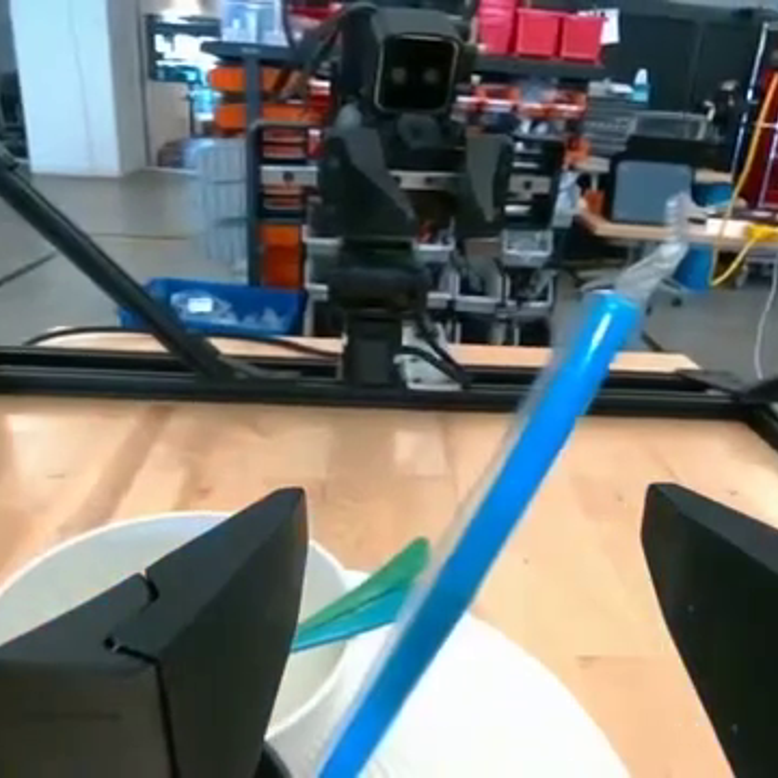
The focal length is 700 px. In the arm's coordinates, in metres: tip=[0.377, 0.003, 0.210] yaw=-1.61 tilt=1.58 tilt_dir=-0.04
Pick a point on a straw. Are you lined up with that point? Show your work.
Straw: pixel (511, 498)
Where the gripper would land if it went straight down: below the image
Error right in the image ≈ 0.004 m
Error up in the image ≈ -0.008 m (as if seen from straight overhead; perspective puts the point's pixel above the landing spot)
Image right, in the arm's axes = (cos(yaw), sin(yaw)) = (cos(-1.61), sin(-1.61)) = (-0.039, -0.999)
Image up, in the arm's axes = (-sin(yaw), cos(yaw)) = (0.999, -0.039)
Move = error right · image right + error up · image up = 0.004 · (-0.039, -0.999) + (-0.008) · (0.999, -0.039) = (-0.008, -0.004) m
Target = tip + move = (0.377, 0.003) + (-0.008, -0.004) = (0.369, -0.001) m
Distance to move = √((-0.008)² + (-0.004)²) = 0.009 m
Lined up (within 0.02 m)? 0.009 < 0.02, so yes
